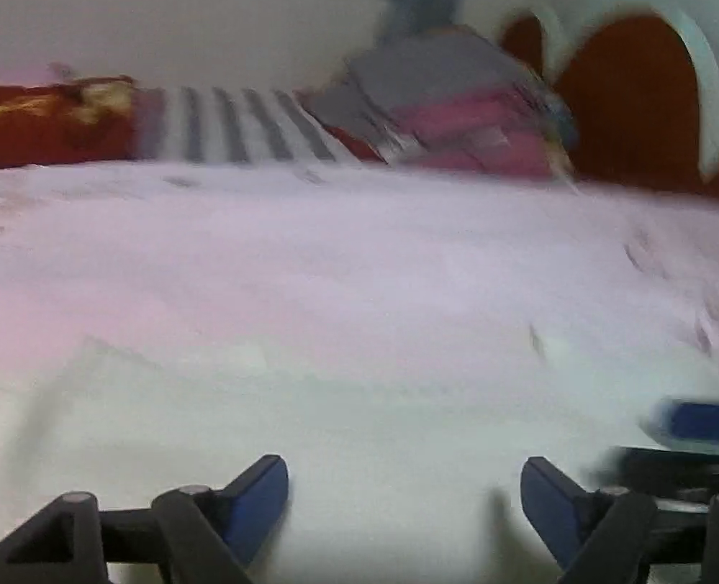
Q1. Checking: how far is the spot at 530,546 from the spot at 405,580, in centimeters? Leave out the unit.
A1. 4.9

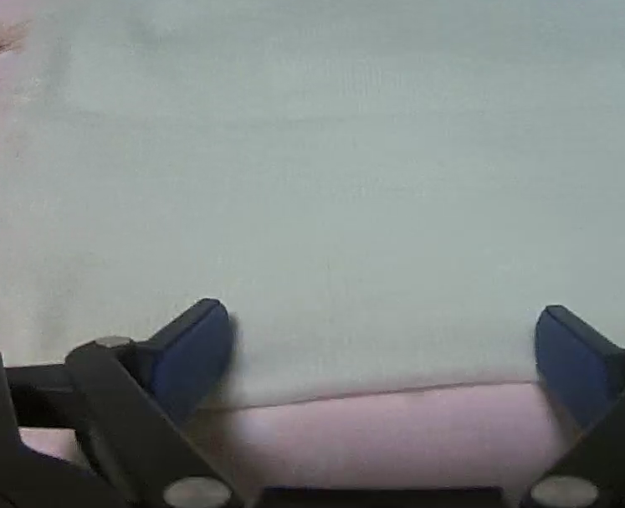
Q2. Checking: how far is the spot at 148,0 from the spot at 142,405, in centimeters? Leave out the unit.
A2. 24.6

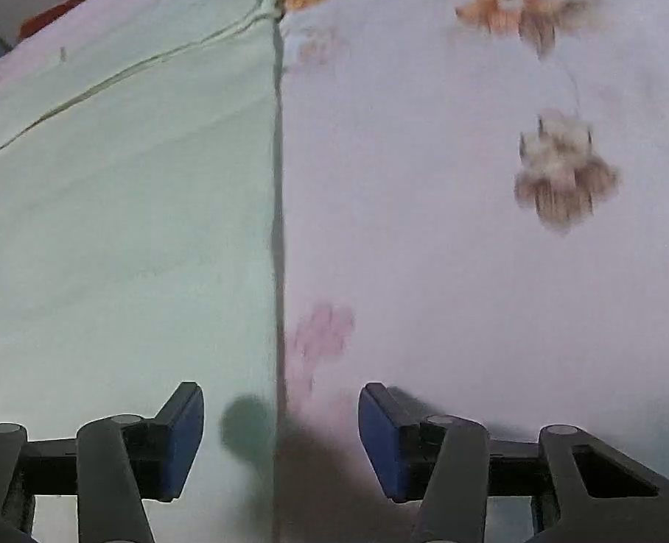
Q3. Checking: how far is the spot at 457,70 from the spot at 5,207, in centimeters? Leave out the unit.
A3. 32.6

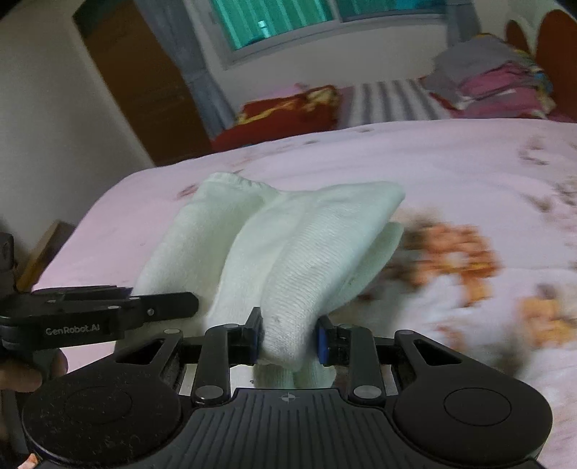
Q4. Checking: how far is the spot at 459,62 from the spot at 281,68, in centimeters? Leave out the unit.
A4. 113.3

